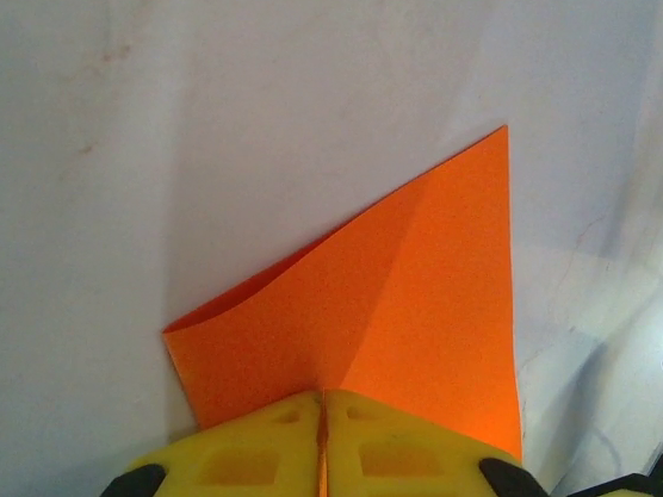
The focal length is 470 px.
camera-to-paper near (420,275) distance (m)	0.110
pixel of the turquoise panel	no turquoise panel in this image
